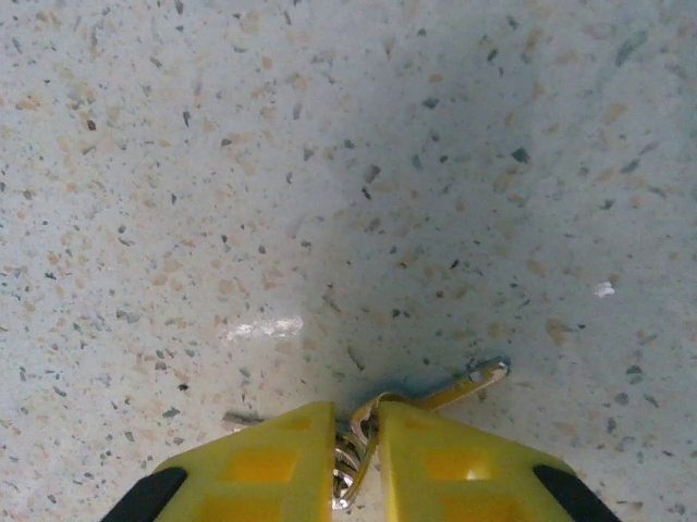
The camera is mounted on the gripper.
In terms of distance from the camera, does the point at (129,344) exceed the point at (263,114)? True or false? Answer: True.
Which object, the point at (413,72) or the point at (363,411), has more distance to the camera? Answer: The point at (363,411).
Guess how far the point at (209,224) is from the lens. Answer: Approximately 90 mm.
